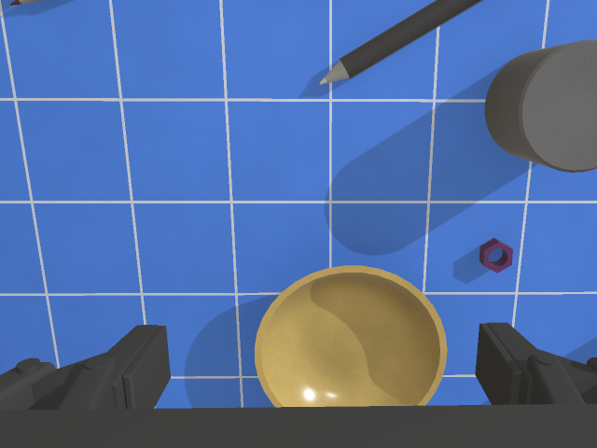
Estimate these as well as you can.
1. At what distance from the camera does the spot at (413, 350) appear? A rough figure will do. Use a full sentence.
From the viewpoint of this photo, the spot at (413, 350) is 22 cm away.
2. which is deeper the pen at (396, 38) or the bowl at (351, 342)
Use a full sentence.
Ranking the pen at (396, 38) and the bowl at (351, 342) by depth, the farther comes out as the bowl.
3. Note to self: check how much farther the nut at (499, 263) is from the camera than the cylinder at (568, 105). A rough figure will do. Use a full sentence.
The nut at (499, 263) is farther from the camera than the cylinder at (568, 105) by 5 cm.
